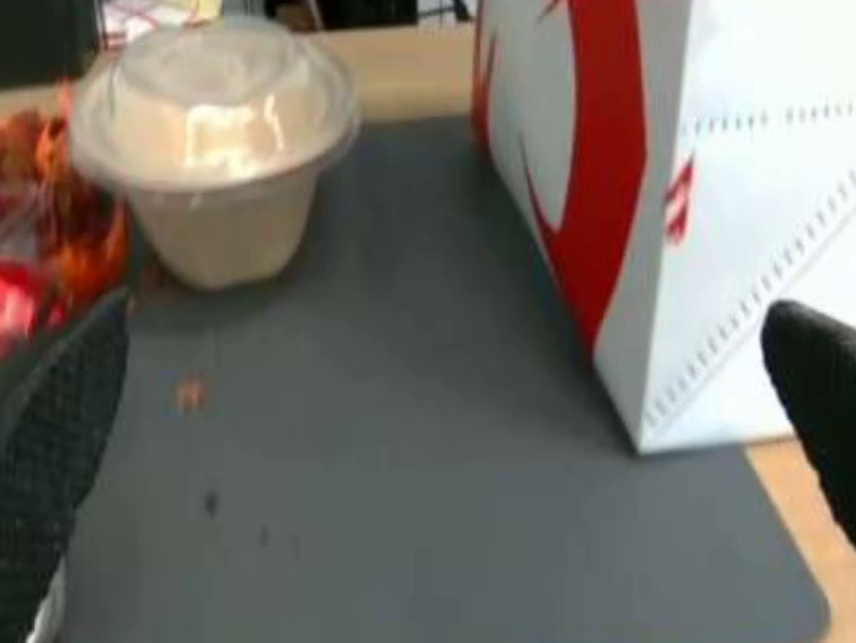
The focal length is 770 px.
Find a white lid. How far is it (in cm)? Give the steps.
Location: (226, 105)
Opposite edges: (71, 129), (350, 85)
Span in the image = √((350 − 71)² + (129 − 85)²) = 282 px
Actual span ≈ 14.1 cm
Depth = focal length × actual span / span in the image = 770 × 14.1 / 282 = 38.5 cm
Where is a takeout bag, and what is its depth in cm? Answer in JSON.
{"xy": [804, 41], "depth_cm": 23.6}
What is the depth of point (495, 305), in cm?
37.0
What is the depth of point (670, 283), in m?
0.258
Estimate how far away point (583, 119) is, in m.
0.303
